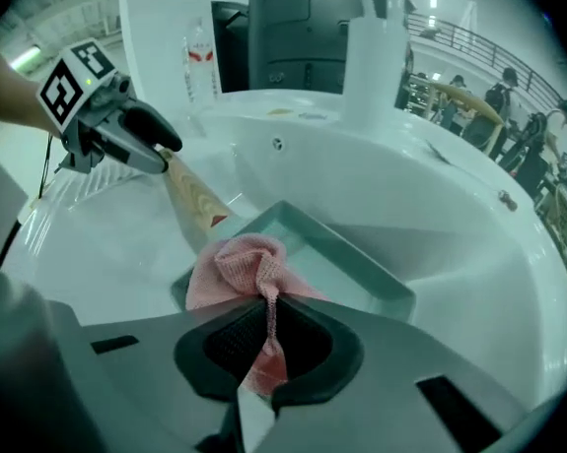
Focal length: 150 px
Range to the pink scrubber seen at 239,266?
about 4.1 in
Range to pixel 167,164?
about 6.1 in
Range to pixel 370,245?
about 6.8 in
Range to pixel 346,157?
about 5.5 in
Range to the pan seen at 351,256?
about 6.9 in
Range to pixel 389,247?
about 6.1 in
